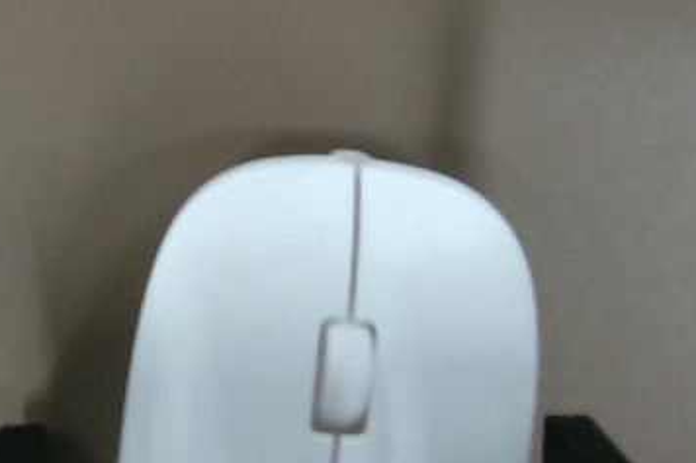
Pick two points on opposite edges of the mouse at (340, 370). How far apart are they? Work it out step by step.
Actual span ≈ 5.6 cm
Opposite edges: (130, 370), (536, 370)
Apparent span = 536 - 130 = 406 px
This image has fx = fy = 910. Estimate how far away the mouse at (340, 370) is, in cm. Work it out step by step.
Distance from the camera = focal length × actual span / apparent span = 910 × 5.6 / 406 = 12.6 cm
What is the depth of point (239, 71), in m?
0.131
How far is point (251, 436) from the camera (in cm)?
12.3
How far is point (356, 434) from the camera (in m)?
0.123
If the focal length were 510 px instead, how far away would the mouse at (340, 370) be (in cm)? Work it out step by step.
Distance from the camera = focal length × actual span / apparent span = 510 × 5.6 / 406 = 7.0 cm
